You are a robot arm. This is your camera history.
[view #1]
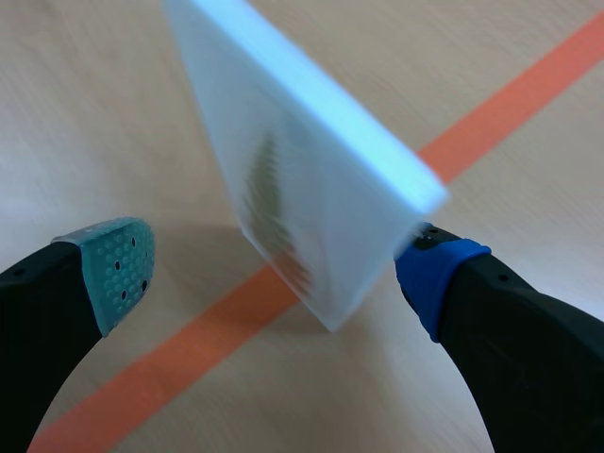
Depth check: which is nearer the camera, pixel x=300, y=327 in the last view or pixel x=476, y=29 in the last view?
Pixel x=300, y=327 in the last view.
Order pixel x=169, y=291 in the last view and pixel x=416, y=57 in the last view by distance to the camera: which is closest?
Pixel x=169, y=291 in the last view.
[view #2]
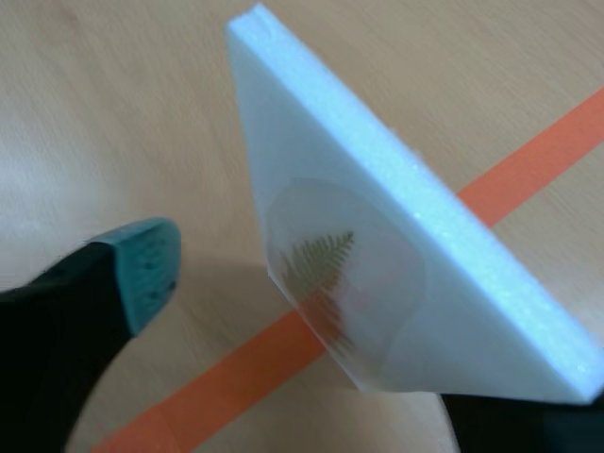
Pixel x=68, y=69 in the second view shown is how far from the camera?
200 millimetres.
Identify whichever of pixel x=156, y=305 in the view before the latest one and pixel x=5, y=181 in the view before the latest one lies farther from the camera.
Pixel x=5, y=181 in the view before the latest one.
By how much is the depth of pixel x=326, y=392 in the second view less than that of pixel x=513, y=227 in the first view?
22 millimetres.
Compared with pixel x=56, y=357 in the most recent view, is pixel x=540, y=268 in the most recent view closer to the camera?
No.
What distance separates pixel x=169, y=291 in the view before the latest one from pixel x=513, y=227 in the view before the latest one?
150 millimetres.
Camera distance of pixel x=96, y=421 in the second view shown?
136 millimetres.
